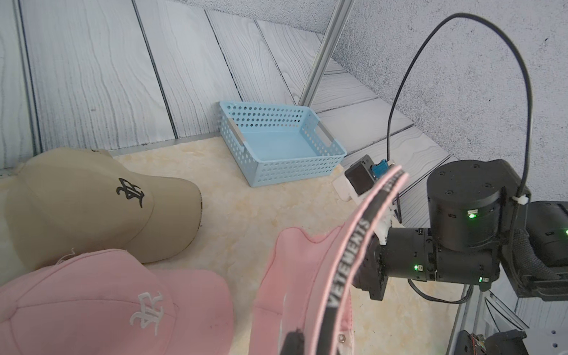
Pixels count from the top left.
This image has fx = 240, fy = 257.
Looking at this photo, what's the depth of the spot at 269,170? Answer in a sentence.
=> I'd say 53.9 cm.
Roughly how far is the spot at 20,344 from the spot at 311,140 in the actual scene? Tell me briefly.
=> 65.1 cm
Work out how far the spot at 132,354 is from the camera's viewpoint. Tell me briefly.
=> Estimated at 23.9 cm.
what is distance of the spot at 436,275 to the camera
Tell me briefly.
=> Estimated at 23.6 cm.
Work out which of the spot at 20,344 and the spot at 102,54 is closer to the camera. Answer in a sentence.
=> It looks like the spot at 20,344 is nearer.
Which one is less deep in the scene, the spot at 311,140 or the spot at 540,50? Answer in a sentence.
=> It looks like the spot at 540,50 is nearer.
